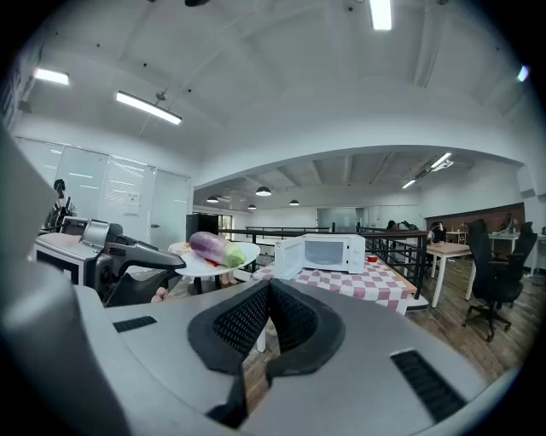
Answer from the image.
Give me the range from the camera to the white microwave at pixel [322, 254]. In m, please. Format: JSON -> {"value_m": 0.963}
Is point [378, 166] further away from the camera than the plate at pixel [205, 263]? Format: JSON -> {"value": true}
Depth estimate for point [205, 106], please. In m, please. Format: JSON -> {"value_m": 2.226}
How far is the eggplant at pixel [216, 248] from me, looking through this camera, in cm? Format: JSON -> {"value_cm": 18.8}
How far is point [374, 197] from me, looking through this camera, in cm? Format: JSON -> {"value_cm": 547.9}
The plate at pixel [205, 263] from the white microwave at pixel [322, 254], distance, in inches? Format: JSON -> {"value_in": 37.0}
